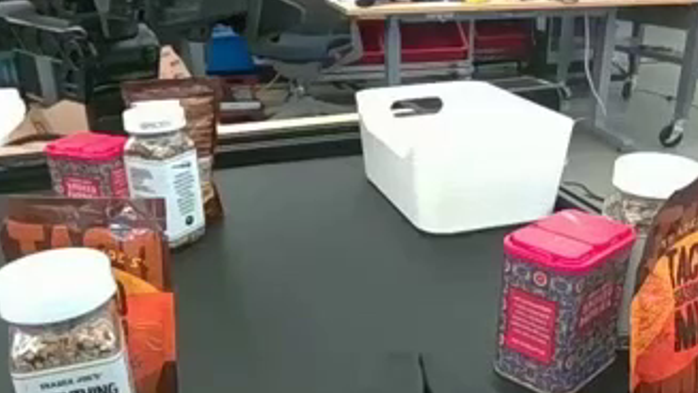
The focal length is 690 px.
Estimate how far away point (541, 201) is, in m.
0.58
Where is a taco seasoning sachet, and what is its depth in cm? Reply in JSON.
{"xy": [684, 272], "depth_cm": 32.7}
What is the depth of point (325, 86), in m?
4.64
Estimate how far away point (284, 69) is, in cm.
407.9
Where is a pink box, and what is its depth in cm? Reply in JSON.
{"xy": [566, 261], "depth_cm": 33.2}
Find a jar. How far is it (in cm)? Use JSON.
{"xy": [54, 289], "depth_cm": 26.5}
